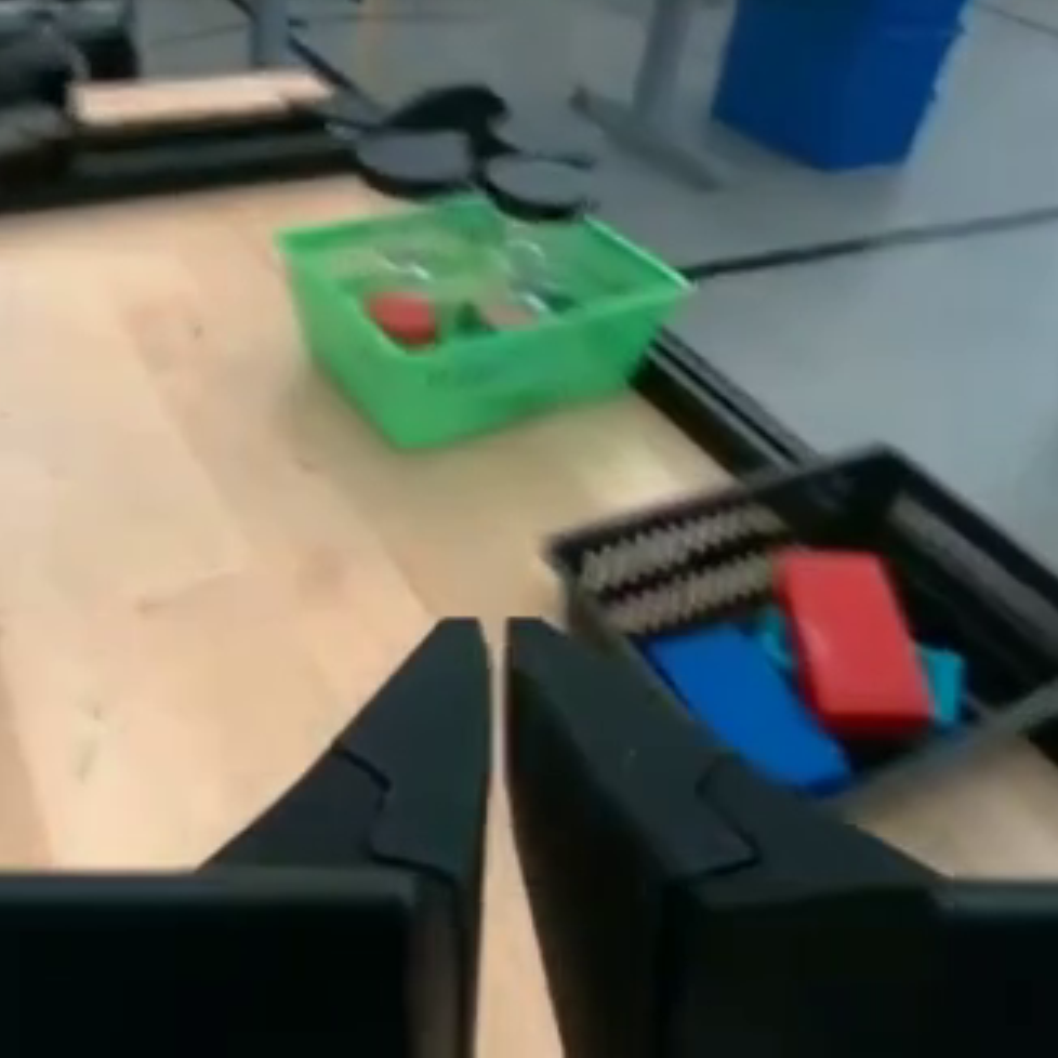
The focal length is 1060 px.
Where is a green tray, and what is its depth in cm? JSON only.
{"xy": [478, 303], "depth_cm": 47.1}
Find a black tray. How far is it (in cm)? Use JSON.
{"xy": [1001, 611], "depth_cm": 35.1}
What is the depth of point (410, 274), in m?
0.481
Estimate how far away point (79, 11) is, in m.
2.011
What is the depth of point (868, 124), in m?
2.958
